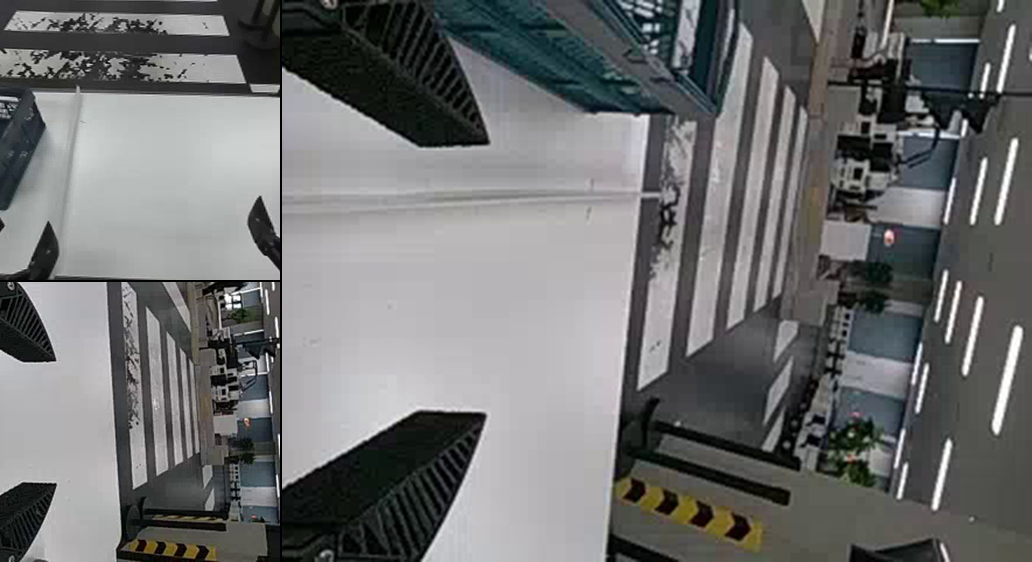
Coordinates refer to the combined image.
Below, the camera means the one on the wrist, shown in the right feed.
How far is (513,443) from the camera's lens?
572 millimetres

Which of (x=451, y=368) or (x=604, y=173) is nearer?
(x=451, y=368)

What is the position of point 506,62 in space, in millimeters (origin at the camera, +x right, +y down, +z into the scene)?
(-135, -197, 455)

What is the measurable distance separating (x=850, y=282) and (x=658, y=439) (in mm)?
12572

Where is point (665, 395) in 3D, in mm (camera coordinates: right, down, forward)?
(53, 717, 3209)

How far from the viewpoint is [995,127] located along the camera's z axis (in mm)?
8772

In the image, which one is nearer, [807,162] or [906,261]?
[807,162]

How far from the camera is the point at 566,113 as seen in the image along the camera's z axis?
56.2 cm

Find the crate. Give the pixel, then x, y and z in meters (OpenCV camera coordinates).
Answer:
(571,59), at (-0.073, -0.191, 0.437)

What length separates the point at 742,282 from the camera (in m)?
4.568

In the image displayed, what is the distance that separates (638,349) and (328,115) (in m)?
2.447

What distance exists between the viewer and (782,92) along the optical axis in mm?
4675

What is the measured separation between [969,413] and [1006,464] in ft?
6.999

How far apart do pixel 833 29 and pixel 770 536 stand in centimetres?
578.5

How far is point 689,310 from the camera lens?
10.910 feet

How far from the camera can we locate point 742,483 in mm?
2430

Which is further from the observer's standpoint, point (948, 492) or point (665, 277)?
point (948, 492)

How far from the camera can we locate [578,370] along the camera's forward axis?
2.218ft
